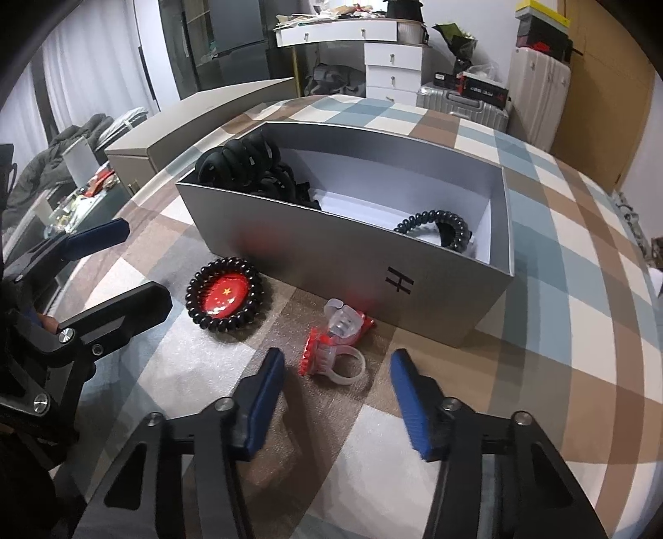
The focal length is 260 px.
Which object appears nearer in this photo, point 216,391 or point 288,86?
point 216,391

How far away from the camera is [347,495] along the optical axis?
0.089 meters

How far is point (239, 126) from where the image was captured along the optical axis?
1.117 feet

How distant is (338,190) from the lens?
7.86 inches

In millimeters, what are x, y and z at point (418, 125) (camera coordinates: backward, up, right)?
(-314, 245, 118)

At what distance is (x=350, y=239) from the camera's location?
100 mm

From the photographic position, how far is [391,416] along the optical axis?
111 mm

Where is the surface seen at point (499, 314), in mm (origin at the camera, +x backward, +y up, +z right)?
(-139, -16, 101)

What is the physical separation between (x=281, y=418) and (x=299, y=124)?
19.4cm

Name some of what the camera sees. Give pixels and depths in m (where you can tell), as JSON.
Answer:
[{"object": "grey box", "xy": [331, 257], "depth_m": 0.115}, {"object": "red frill", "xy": [331, 362], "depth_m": 0.117}, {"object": "worktop", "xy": [580, 331]}]

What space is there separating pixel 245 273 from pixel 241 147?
0.246ft

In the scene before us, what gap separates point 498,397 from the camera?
0.110 meters

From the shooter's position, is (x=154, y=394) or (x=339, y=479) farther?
(x=154, y=394)

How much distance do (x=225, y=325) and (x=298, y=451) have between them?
7.8cm

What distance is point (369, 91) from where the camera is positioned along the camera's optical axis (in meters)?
1.233

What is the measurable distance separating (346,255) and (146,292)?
0.085 m

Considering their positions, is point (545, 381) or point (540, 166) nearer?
point (545, 381)

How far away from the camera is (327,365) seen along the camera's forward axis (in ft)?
0.380
